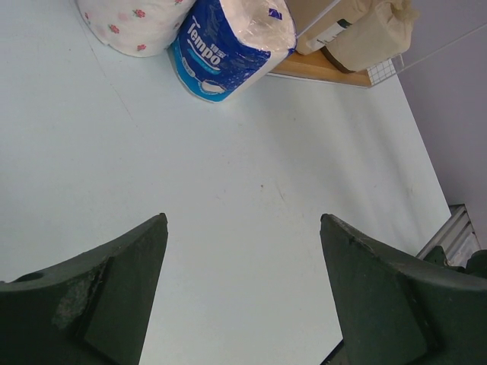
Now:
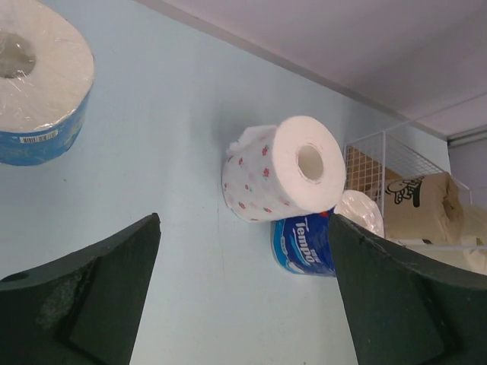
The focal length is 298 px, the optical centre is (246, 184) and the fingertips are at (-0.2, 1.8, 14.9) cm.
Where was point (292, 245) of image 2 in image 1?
[194, 59]
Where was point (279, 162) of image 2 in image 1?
out of view
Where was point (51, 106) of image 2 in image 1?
out of view
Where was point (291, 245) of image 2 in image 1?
[194, 60]
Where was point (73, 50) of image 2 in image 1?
out of view
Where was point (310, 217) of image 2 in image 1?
[196, 9]
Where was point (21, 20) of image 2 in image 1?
out of view
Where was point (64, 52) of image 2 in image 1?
out of view
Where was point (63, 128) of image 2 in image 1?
out of view
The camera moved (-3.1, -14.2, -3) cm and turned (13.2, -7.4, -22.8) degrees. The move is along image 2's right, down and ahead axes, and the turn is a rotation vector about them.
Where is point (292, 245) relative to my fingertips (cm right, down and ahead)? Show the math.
In image 1: (194, 59)
Lens distortion: small
With the camera's turn undone = (194, 59) rotated by (-13.2, 7.4, 22.8) degrees = (270, 131)
Disparity in y = 131 - 245 = -114 px
Pixels from centre = 131 - 184 = -53 px
Depth = (focal length * move down - pixels from centre * move ahead) / disparity = (298 * (-14.2) - (-53) * (-3)) / (-114) = (-4231.6 - 159) / (-114) = -4390.6 / (-114) = 38.5 cm
Right of the camera = (x - centre x) * depth / focal length = (292 - 246) * 38.5 / 298 = 5.9 cm
Down from the camera = (y - centre y) * depth / focal length = (245 - 184) * 38.5 / 298 = 7.9 cm
From the fingertips = (right, down, depth) - fingertips = (5.9, 7.9, 38.5) - (-0.2, 1.8, 14.9) = (6.1, 6.1, 23.6) cm
Between the fingers? no
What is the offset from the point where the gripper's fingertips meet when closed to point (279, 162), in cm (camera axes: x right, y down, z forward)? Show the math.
In image 1: out of view, so can't triangulate
Depth: about 30.0 cm
Right of the camera = (x - centre x) * depth / focal length = (279 - 246) * 30.0 / 298 = 3.3 cm
Down from the camera = (y - centre y) * depth / focal length = (162 - 184) * 30.0 / 298 = -2.2 cm
From the fingertips = (right, down, depth) - fingertips = (3.3, -2.2, 30.0) - (-0.2, 1.8, 14.9) = (3.5, -4.0, 15.1) cm
Between the fingers? no
